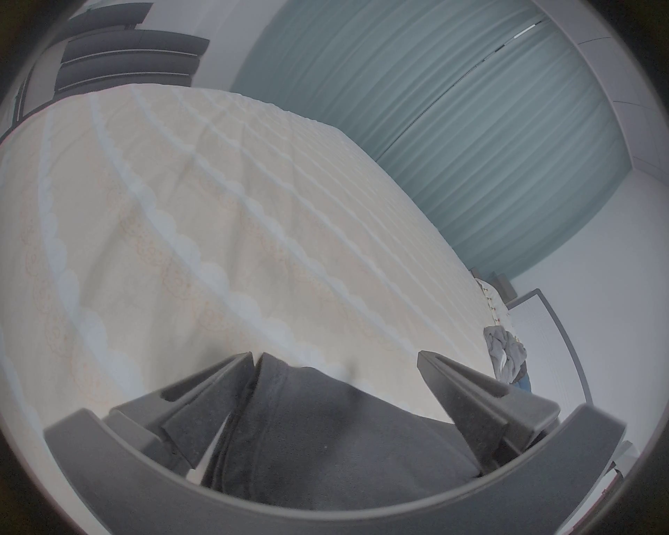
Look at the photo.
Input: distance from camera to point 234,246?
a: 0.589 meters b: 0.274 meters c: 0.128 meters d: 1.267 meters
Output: c: 0.128 meters
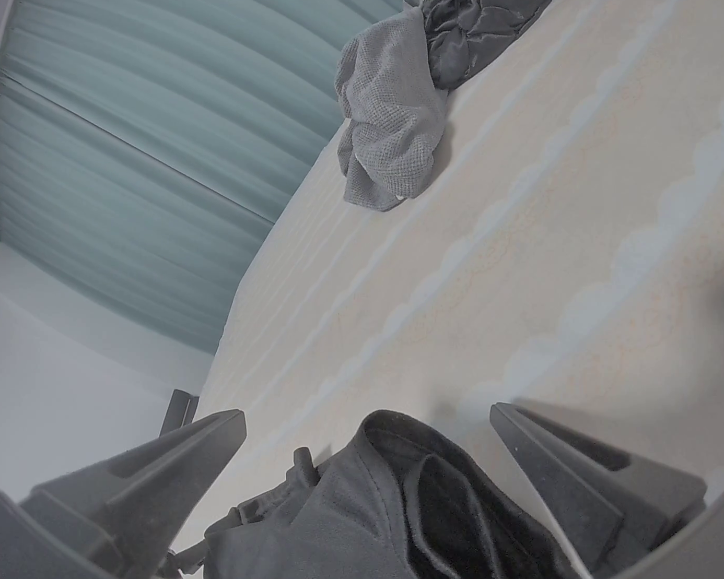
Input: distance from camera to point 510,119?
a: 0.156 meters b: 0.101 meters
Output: a: 0.156 meters
